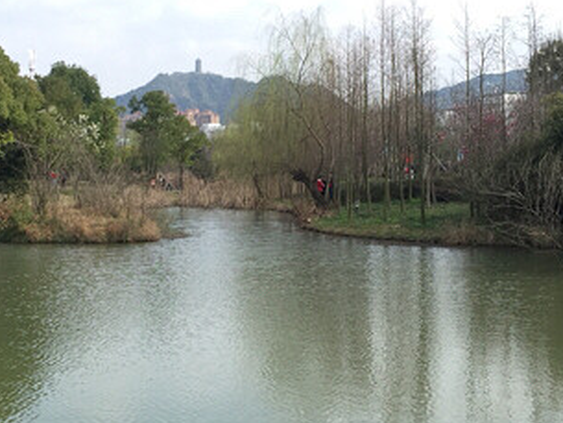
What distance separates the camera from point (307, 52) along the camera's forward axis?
3209 centimetres

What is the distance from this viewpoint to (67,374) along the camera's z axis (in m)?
8.54

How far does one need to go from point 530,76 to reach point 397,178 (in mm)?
6529

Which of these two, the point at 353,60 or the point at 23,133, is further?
the point at 353,60

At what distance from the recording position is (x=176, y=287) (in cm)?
1455

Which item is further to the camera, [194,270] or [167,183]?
[167,183]

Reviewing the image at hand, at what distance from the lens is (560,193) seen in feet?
62.0

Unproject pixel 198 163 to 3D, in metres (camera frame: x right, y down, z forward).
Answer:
(-5.04, -2.91, 46.87)

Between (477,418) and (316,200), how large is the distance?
2241 cm

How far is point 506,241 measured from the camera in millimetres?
20613

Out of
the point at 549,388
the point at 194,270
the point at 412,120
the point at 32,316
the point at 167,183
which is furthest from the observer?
the point at 167,183

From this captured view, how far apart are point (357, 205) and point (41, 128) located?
38.4 feet

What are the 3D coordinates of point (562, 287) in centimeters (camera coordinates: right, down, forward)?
(496, 133, 1449)

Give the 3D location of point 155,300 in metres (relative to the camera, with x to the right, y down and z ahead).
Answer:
(-2.13, 1.49, 13.16)

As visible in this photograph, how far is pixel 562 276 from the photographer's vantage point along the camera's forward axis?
15767 mm

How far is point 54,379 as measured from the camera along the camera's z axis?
27.2ft

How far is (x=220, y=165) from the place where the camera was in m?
37.3

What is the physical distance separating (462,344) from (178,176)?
119ft

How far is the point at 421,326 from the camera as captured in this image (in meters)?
11.4

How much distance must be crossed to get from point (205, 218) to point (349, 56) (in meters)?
8.25

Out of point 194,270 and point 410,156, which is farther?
point 410,156

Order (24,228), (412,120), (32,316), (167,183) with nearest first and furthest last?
(32,316) → (24,228) → (412,120) → (167,183)

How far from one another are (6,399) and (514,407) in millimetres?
4864
